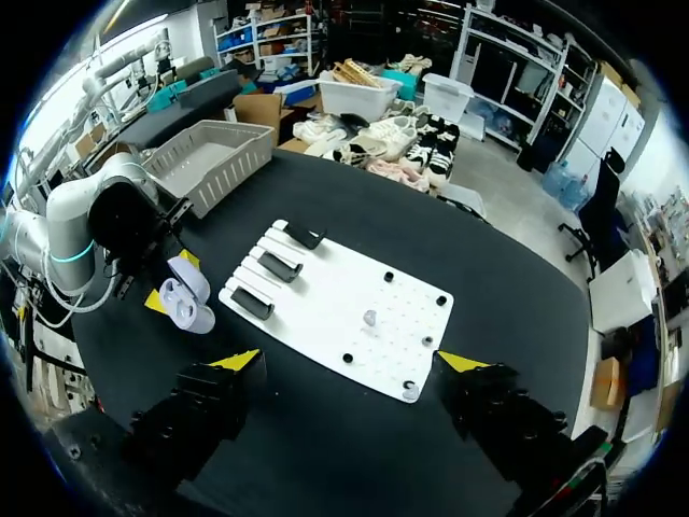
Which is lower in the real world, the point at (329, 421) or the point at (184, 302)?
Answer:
the point at (329, 421)
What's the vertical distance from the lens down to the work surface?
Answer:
0.283 m
